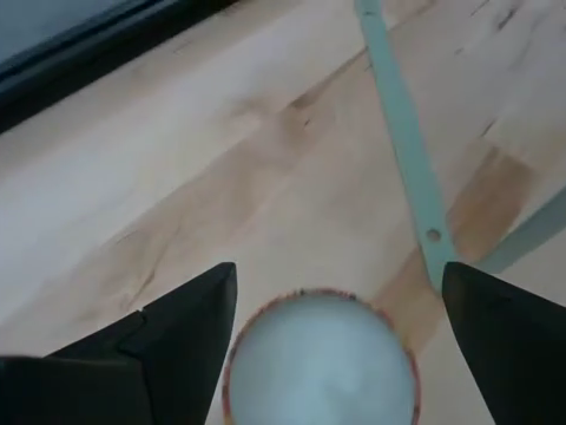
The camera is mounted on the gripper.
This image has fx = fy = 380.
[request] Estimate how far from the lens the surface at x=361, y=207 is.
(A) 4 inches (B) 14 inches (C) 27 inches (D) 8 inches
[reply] D
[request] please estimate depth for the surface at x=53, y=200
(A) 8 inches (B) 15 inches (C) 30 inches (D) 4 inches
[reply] A
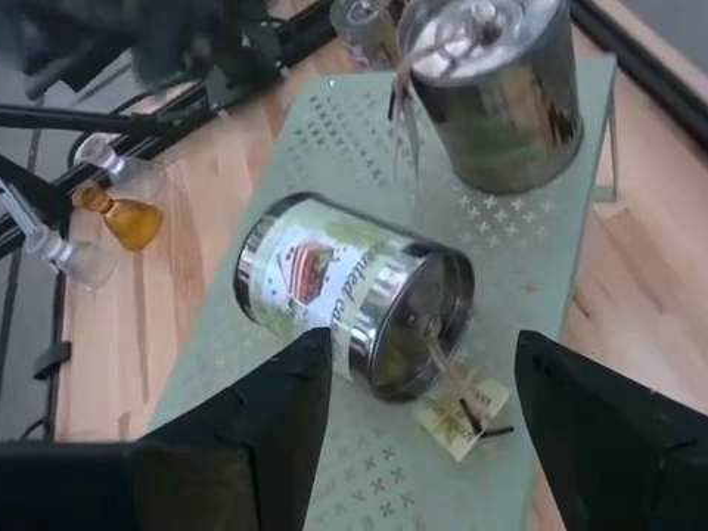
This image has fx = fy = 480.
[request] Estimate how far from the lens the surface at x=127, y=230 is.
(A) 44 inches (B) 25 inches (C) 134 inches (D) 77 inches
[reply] B
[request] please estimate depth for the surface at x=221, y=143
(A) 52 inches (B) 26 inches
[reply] B
